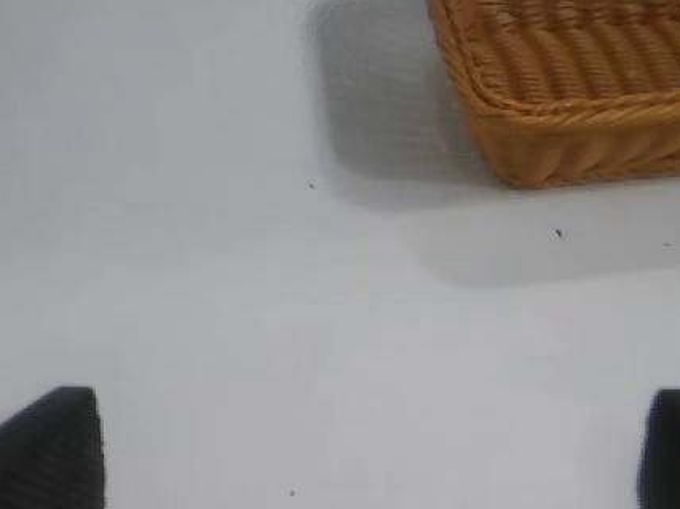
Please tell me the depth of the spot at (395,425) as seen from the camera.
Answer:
around 36.4 cm
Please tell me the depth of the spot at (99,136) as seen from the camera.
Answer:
around 48.4 cm
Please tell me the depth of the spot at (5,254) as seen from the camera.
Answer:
around 43.6 cm
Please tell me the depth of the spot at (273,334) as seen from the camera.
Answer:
around 39.7 cm
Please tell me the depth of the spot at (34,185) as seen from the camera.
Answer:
around 46.4 cm
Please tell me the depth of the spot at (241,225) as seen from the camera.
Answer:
around 43.8 cm
